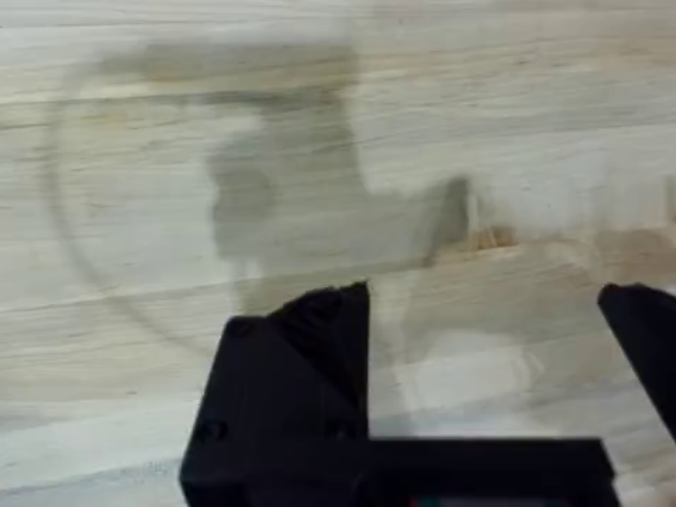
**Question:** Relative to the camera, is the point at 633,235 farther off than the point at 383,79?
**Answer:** Yep.

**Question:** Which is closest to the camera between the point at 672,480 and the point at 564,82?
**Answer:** Comparing the point at 672,480 with the point at 564,82, the nearer to the camera is the point at 564,82.

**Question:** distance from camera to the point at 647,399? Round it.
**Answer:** The picture puts the point at 647,399 at a depth of 49cm.

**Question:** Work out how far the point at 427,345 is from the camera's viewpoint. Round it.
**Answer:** Along the camera's viewing axis, the point at 427,345 is 43cm out.

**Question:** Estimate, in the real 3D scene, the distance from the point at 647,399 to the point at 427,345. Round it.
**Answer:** From the point at 647,399 to the point at 427,345 it is 24cm.

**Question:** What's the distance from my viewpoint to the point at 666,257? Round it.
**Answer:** The point at 666,257 sits 45cm from the camera.

